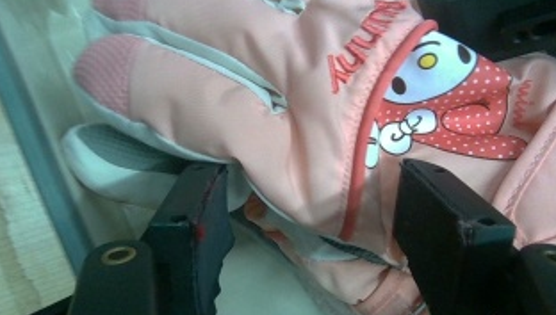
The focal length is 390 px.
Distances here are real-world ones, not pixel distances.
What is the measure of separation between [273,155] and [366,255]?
5.3 cm

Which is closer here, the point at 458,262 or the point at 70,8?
the point at 458,262

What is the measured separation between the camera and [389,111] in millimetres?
99

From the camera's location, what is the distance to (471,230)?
0.066 meters

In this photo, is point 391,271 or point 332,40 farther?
point 391,271

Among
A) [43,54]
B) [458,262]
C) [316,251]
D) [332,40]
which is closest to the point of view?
[458,262]

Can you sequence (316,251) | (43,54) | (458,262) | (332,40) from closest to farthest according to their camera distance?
(458,262)
(332,40)
(316,251)
(43,54)

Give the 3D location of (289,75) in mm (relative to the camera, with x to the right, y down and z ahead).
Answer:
(3, -20, 95)

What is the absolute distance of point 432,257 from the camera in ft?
0.253

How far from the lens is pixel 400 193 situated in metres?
0.092

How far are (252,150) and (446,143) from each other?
49mm

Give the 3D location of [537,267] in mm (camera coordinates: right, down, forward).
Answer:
(42, 18, 61)

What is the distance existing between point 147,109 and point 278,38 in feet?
0.125

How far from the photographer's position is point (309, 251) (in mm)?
127

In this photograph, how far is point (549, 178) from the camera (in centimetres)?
9.8

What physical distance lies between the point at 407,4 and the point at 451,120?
32 millimetres

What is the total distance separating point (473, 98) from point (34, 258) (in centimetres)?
17.9

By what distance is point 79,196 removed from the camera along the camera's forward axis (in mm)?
102

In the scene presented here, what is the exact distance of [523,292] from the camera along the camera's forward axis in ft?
0.197

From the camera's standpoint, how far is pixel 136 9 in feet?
0.368

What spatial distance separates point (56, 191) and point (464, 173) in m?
0.100

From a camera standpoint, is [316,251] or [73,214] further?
[316,251]

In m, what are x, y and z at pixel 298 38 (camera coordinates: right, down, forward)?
(0.005, -0.029, 0.097)
